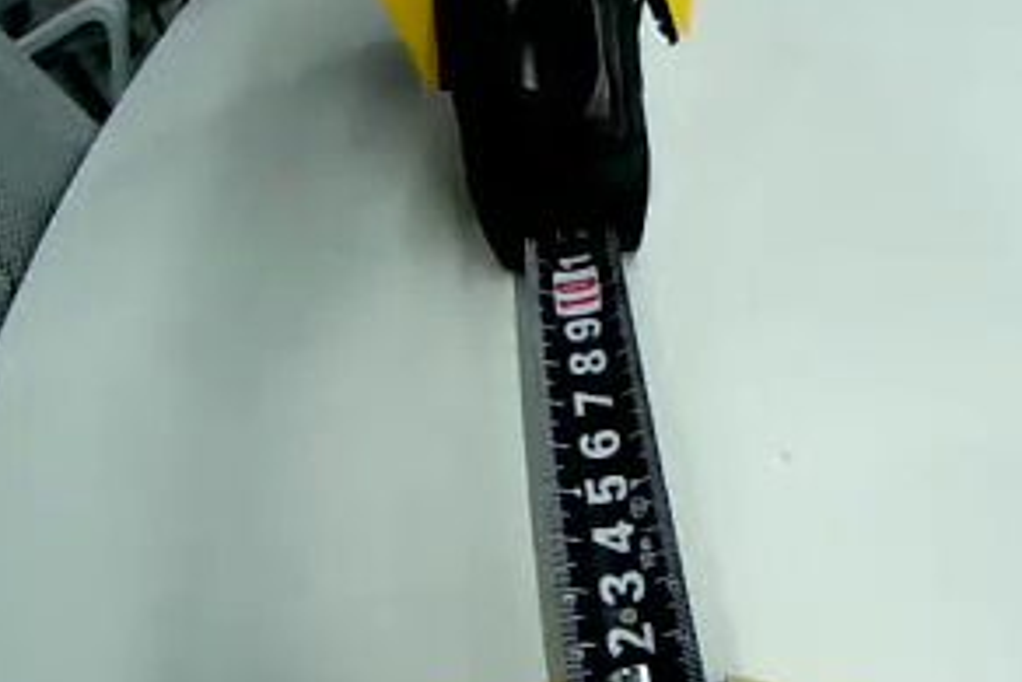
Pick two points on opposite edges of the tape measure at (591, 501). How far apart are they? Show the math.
True size ≈ 2.4 cm
Endpoints: (536, 512), (663, 487)
Size in the image = √((663 - 536)² + (512 - 487)²) = 129 px
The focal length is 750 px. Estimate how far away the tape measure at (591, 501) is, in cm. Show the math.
Distance = focal length × true size / size in the image = 750 × 2.4 / 129 = 14.0 cm
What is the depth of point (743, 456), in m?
0.152
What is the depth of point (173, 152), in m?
0.238
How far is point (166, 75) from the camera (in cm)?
27.8
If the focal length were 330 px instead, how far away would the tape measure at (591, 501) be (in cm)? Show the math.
Distance = focal length × true size / size in the image = 330 × 2.4 / 129 = 6.1 cm
